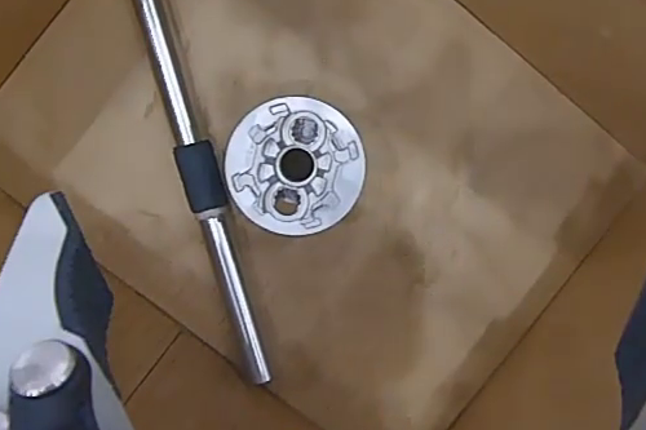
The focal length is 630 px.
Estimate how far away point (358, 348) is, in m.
0.331
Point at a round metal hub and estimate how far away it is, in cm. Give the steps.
Location: (296, 165)
Edges: (225, 165), (364, 165)
Size in the image = 364 - 225 = 139 px
Physical size ≈ 6.0 cm
Distance from the camera = focal length * physical size / size in the image = 630 * 6.0 / 139 = 27.2 cm
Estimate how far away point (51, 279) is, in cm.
10.1
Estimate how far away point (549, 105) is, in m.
0.333
